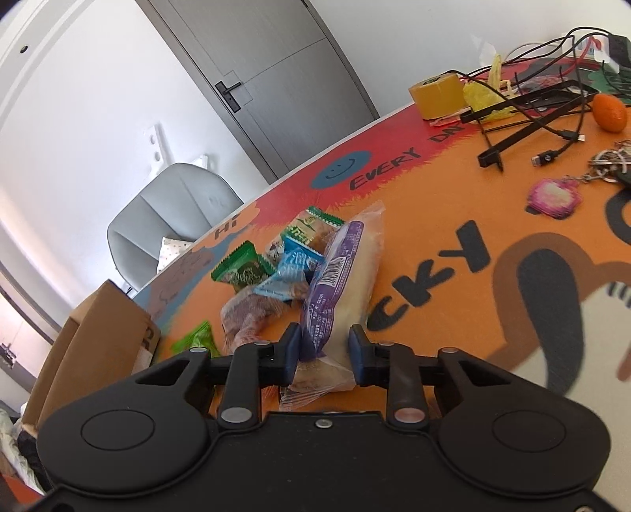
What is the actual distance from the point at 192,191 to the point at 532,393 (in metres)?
1.02

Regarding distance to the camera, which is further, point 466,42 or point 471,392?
point 466,42

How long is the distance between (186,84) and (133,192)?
2.682 feet

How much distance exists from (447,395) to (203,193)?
3.195 feet

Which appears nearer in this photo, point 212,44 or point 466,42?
point 466,42

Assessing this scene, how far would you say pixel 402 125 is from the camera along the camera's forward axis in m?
0.41

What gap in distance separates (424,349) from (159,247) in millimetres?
934

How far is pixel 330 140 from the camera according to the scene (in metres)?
1.84

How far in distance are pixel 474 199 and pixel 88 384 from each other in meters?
0.38

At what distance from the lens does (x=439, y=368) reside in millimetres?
84

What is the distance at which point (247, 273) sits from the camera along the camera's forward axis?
0.26 m

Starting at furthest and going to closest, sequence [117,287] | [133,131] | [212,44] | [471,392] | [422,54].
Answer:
[133,131], [212,44], [422,54], [117,287], [471,392]

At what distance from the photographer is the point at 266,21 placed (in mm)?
1332

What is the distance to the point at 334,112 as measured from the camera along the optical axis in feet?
5.72

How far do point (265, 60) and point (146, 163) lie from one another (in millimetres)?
1008

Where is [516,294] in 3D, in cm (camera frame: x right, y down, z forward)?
(10.6, 1.9, 13.8)

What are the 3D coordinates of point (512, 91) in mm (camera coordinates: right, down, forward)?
(244, -218, 277)

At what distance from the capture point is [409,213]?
0.24 metres

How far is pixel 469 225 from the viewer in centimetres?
19.5

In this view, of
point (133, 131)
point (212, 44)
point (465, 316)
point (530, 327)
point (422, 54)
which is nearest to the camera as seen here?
point (530, 327)

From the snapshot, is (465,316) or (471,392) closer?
(471,392)

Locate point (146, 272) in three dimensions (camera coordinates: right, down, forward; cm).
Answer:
(-55.7, 4.2, 80.4)

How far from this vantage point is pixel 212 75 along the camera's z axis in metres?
1.44
